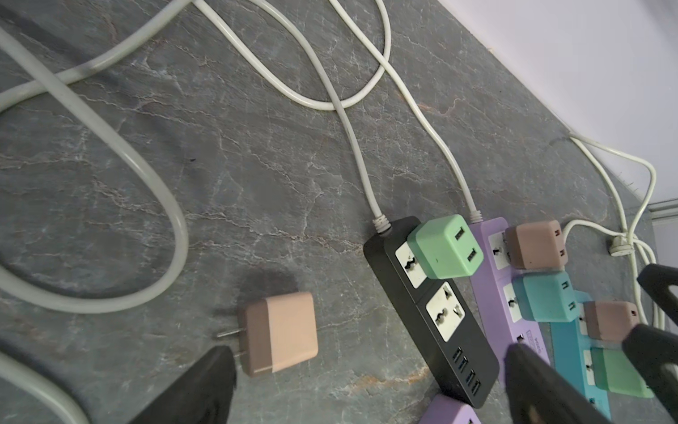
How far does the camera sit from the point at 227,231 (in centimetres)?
22.4

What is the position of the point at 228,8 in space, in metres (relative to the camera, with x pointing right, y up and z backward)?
(-0.095, 0.165, -0.259)

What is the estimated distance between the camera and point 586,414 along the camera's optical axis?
0.07 m

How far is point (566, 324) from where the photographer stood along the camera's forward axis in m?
0.35

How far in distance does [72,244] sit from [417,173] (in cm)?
27.8

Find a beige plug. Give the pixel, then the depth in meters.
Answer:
[282,332], 0.202 meters

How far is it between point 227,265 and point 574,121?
62.8 centimetres

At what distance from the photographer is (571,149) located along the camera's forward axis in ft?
1.66

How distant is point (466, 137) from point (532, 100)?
0.21 m

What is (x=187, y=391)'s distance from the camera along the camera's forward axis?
0.08 metres

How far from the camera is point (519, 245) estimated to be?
0.29 metres

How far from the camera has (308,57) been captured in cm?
28.6

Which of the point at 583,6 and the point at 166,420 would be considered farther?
the point at 583,6

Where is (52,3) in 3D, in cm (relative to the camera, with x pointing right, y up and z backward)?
(-18.5, 12.7, -20.4)

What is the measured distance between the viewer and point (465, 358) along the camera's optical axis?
0.26 m

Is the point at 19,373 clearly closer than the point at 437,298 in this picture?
Yes

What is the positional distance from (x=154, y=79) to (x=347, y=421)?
0.895 ft

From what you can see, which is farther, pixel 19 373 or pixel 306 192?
pixel 306 192

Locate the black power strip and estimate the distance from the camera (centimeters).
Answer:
[435,314], 25.4 centimeters
